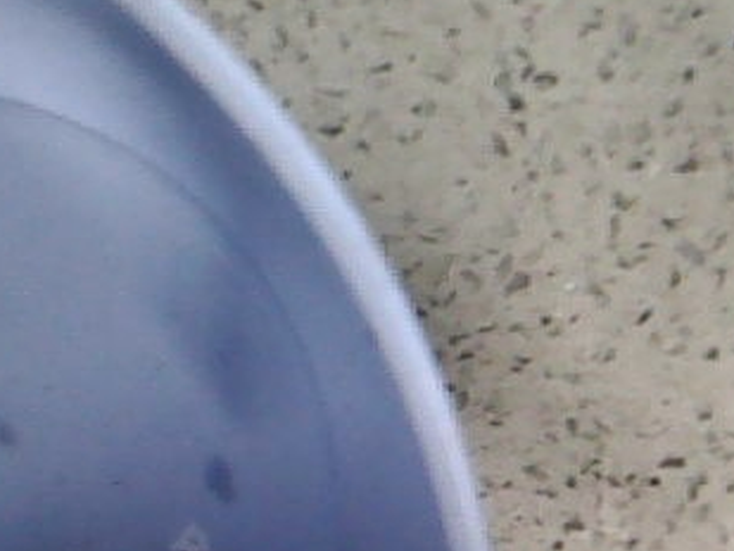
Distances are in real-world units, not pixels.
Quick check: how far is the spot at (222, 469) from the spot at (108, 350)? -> 2.2 cm
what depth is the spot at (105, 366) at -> 15.7 cm
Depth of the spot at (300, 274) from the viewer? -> 14.3 cm
